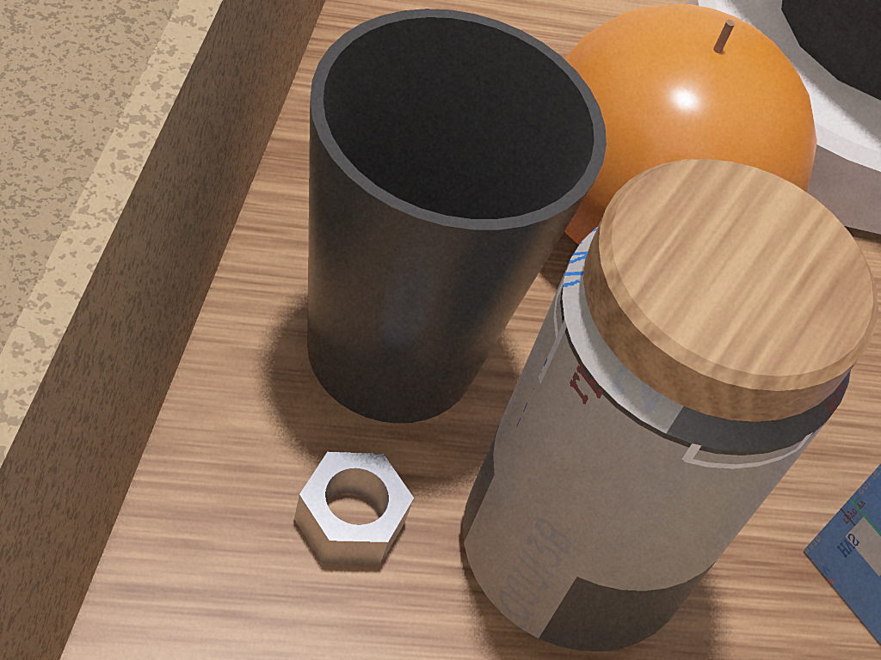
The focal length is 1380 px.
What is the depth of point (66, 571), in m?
0.305
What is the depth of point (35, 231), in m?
0.396
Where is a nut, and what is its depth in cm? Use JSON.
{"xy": [362, 482], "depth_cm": 36.5}
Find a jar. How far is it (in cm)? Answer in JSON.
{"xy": [664, 399], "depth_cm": 26.9}
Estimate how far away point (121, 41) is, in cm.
44.6
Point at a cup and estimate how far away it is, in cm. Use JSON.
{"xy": [446, 153], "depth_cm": 37.1}
